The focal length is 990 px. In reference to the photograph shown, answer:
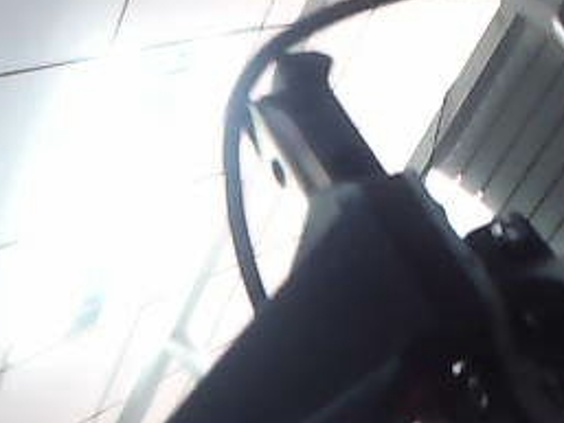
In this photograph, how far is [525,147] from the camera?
5.501 ft

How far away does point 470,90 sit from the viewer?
170.0 cm

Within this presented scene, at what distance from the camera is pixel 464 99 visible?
1.709m

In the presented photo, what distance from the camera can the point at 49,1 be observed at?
1.587m

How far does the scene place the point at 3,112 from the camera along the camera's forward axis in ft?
5.539

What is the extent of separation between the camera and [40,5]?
1.579 metres
